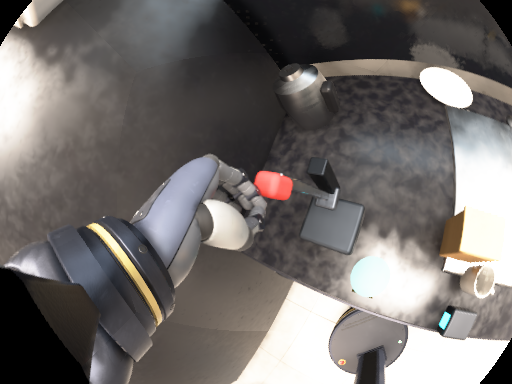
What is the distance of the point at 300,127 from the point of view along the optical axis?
2.240ft

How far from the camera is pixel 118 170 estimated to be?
0.335 m

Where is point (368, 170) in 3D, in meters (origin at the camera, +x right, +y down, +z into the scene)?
(0.354, -0.068, 0.479)

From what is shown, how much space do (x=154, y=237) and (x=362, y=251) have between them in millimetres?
510

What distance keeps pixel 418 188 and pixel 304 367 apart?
159.8 centimetres

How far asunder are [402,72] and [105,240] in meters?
1.276

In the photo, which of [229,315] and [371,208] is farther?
[229,315]

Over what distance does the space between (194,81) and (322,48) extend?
65.3 centimetres

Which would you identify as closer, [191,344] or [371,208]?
[371,208]

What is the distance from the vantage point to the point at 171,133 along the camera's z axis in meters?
0.421

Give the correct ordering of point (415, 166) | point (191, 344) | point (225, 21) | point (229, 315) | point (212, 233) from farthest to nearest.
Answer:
point (229, 315) → point (191, 344) → point (225, 21) → point (415, 166) → point (212, 233)

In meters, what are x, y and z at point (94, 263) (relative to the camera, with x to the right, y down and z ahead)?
(-0.050, 0.022, 0.036)

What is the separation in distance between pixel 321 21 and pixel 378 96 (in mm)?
410

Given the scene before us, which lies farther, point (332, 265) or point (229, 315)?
point (229, 315)

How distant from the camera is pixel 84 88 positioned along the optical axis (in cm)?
21.4

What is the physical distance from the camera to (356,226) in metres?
0.393

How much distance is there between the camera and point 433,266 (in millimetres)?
271

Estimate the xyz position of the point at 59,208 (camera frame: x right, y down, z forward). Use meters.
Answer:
(-0.450, 0.038, 0.224)

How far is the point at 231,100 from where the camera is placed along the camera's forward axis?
21.22 inches

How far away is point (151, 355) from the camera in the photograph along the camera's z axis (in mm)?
433

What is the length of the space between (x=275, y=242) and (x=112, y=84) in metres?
0.668

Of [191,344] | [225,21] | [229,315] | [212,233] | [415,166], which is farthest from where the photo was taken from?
[229,315]

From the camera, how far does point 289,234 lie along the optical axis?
0.567 m
